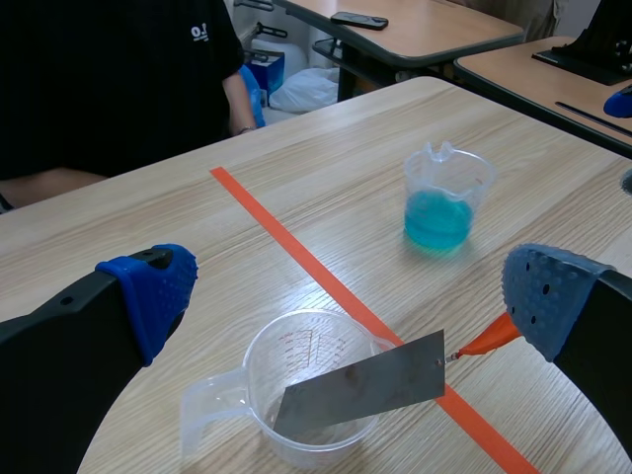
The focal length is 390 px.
Q1. If the frame were rotated by two half-turns, where would the shirt logo sit relative to the strip, left or right?
A1. left

Q2. Is the horizontal gap from the strip to the left edge bigger than half the image width?
A2. yes

Q3. If the arm slides the shirt logo to the right in the image, does that move it away from or toward the blue liquid?
A3. toward

Q4. Suppose the image is mirrored across its horizontal midline. Is the blue liquid then right or left of centre?
A4. right

Q5. Someone says the shirt logo is farther from the camera than the strip. Are they right?
A5. yes

